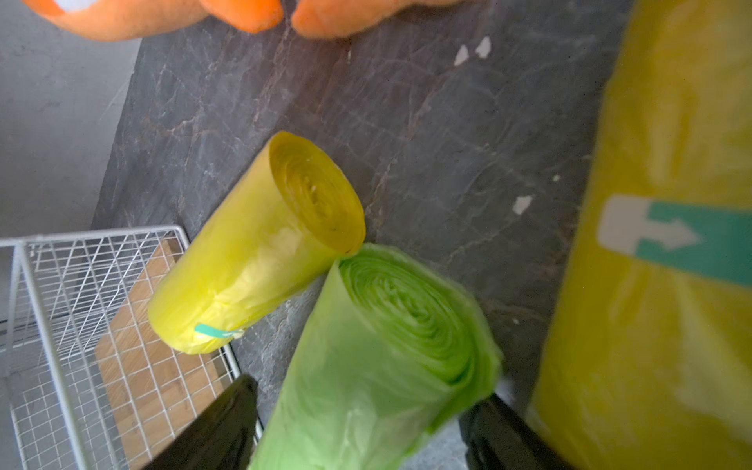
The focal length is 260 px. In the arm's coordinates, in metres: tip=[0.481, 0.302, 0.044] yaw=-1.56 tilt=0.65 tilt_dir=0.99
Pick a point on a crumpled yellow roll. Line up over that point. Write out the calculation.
Crumpled yellow roll: pixel (659, 244)
Spot straight below the gripper: (364, 385)
Error right in the picture: about 0.067 m
Error up in the picture: about 0.055 m
Picture right, in the arm's axes = (cos(yaw), sin(yaw)) = (cos(-1.56), sin(-1.56)) = (0.011, -1.000)
Picture up, in the arm's axes = (-sin(yaw), cos(yaw)) = (1.000, 0.011)
Move = error right * picture right + error up * picture up = 0.067 * (0.011, -1.000) + 0.055 * (1.000, 0.011) = (0.056, -0.066) m
Target = tip + move = (0.481, 0.302) + (0.056, -0.066) = (0.537, 0.236) m
Distance to move = sqrt(0.056^2 + (-0.066)^2) = 0.087 m
Lined up before the move (within 0.02 m)? 0.087 >= 0.02, so no
